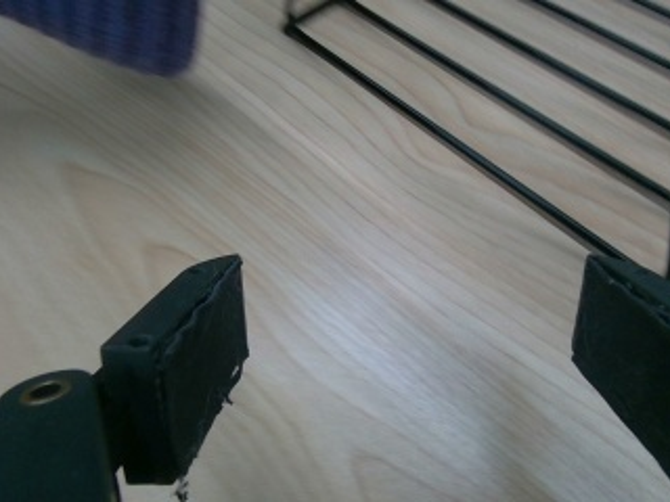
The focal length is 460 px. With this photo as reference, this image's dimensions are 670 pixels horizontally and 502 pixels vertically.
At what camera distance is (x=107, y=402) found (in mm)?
64

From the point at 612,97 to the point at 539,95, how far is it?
28mm

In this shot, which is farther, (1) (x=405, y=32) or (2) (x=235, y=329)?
(1) (x=405, y=32)

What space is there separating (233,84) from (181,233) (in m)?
0.076

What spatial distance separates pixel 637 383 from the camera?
72 millimetres

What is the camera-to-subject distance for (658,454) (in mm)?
68

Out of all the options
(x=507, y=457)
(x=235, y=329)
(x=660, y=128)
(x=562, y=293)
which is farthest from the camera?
(x=660, y=128)

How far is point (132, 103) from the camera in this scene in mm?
202

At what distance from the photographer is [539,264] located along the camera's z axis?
0.473ft

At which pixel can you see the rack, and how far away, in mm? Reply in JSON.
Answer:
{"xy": [599, 126], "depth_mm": 168}

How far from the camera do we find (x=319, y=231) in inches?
6.32

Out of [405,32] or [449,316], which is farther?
[405,32]

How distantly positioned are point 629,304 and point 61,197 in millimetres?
190

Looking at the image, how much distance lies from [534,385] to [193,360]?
0.323ft

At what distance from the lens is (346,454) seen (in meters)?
0.124

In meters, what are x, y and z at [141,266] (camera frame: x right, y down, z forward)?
(-0.066, 0.005, 0.162)

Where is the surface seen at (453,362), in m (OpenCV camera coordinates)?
(0.035, 0.033, 0.132)

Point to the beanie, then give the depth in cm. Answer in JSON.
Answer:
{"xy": [107, 30], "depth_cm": 15.4}

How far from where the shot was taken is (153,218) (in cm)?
17.1
